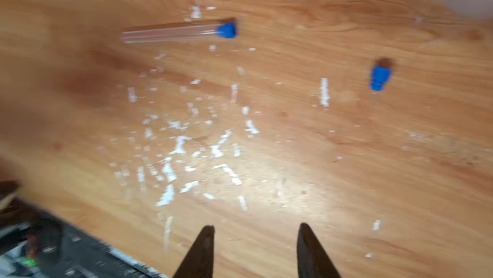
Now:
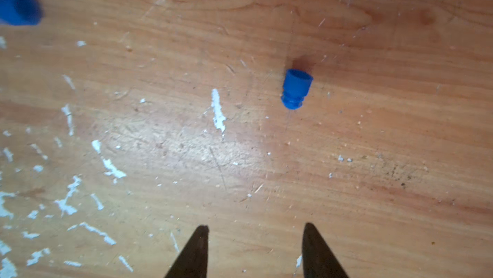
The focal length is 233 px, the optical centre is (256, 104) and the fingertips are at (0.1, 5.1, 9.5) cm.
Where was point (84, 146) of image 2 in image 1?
[237, 110]
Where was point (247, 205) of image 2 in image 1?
[338, 166]
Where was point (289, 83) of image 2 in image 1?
[374, 75]
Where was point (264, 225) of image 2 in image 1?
[349, 186]
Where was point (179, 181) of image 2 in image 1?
[291, 140]
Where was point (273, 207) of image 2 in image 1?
[358, 170]
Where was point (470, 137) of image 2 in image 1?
out of view
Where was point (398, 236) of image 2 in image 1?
[469, 216]
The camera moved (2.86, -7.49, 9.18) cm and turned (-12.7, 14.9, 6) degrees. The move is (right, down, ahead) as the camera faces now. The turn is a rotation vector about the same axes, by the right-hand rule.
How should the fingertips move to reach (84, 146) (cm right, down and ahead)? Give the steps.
Same point in image 1: (237, 110)
Lens distortion: small
Without the rotation = (237, 110) rotated by (12.7, -14.9, -6) degrees = (170, 62)
Disparity in x = 170 − 84 = 86 px
Pixels from centre = 170 − 256 = -86 px
Depth = (focal length × move right − pixels from centre × move ahead) ÷ disparity = (233 × 2.86 − (-86) × 9.18) ÷ 86 = (666.38 − (-789.48)) ÷ 86 = 1455.86 ÷ 86 = 16.9 cm
Right of the camera ≈ -12.4 cm
Down from the camera ≈ 2.9 cm
Offset = (right, down, depth) − fingertips = (-12.4, 2.9, 16.9) − (0.1, 5.1, 9.5) = (-12.5, -2.2, 7.4) cm
If I closed now, would that point be between the fingertips? no
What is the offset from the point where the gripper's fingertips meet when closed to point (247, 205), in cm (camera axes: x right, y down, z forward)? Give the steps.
Same point in image 1: (338, 166)
Lens distortion: small
Without the rotation = (338, 166) rotated by (12.7, -14.9, -6) degrees = (276, 106)
Disparity in y = 106 − 205 = -99 px
Pixels from centre = 106 − 104 = 2 px
Depth = (focal length × move down − pixels from centre × move ahead) ÷ disparity = (233 × (-7.49) − 2 × 9.18) ÷ (-99) = (-1745.17 − 18.36) ÷ (-99) = -1763.53 ÷ (-99) = 17.8 cm
Right of the camera ≈ -0.7 cm
Down from the camera ≈ 7.2 cm
Offset = (right, down, depth) − fingertips = (-0.7, 7.2, 17.8) − (0.1, 5.1, 9.5) = (-0.8, 2.1, 8.3) cm
If I closed now, would that point be between the fingertips? no
